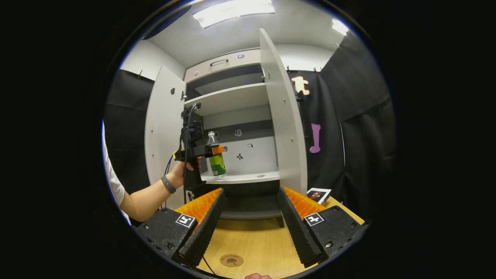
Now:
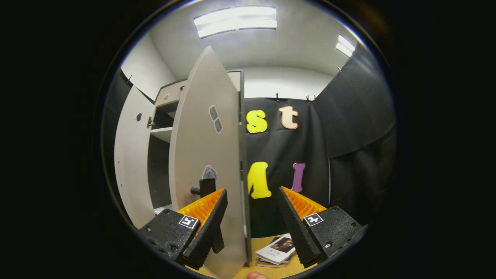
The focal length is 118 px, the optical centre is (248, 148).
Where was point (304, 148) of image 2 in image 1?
[318, 112]
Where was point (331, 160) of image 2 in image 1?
[342, 123]
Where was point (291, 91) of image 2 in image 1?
[299, 64]
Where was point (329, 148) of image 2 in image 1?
[339, 112]
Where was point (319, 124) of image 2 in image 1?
[328, 92]
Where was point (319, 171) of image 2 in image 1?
[333, 131]
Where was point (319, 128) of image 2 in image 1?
[328, 95]
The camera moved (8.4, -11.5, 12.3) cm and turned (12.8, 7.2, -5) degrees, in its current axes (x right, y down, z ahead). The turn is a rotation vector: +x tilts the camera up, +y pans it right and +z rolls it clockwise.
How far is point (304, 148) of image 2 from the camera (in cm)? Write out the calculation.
Match in image 1: (318, 112)
Lens distortion: too large to triangulate
Depth by eye ≈ 80.5 cm
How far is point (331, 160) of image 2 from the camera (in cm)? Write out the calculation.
Match in image 1: (342, 123)
Lens distortion: too large to triangulate
Depth by eye ≈ 73.1 cm
